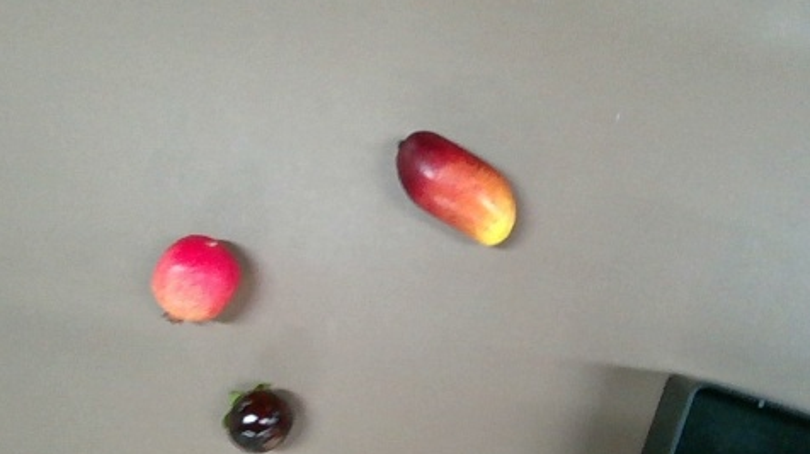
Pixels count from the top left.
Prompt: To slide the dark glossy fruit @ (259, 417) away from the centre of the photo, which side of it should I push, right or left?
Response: right

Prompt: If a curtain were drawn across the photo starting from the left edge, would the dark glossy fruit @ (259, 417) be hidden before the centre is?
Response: yes

